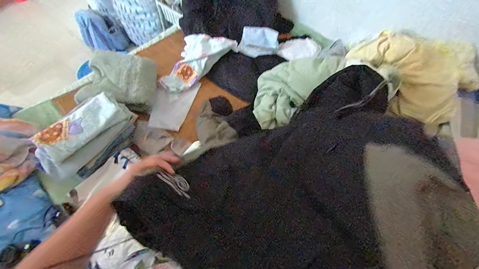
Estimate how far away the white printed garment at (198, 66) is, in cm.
97.4
